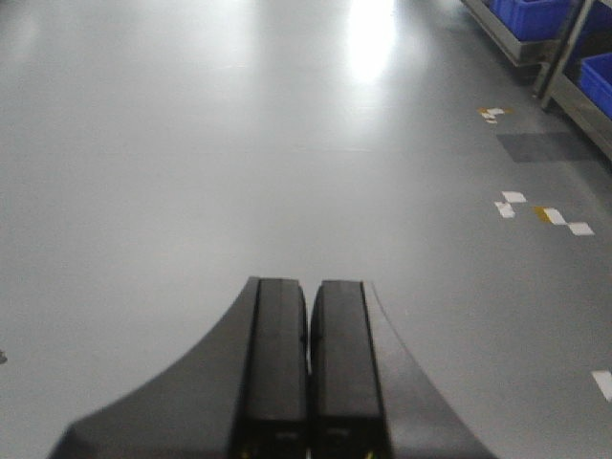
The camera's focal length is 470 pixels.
depth of the spot at pixel (162, 285) 1.29 m.
Tell me: the spot at pixel (397, 212) or the spot at pixel (260, 49), which is nearer the camera? The spot at pixel (397, 212).
please estimate depth for the spot at pixel (280, 57) 2.47 m.
distance the spot at pixel (566, 425) and the spot at pixel (280, 57) 2.02 m.
If I'm looking through this camera, how far away is the spot at pixel (443, 241)? 1.46 m.
Please compute the straight-line distance between the spot at pixel (260, 49) and the spot at pixel (134, 231). 1.46 m.
What depth does the camera see the spot at pixel (134, 231) at? 1.45 m.
Please report the distance between the lens and the spot at pixel (566, 425). 1.03 m.
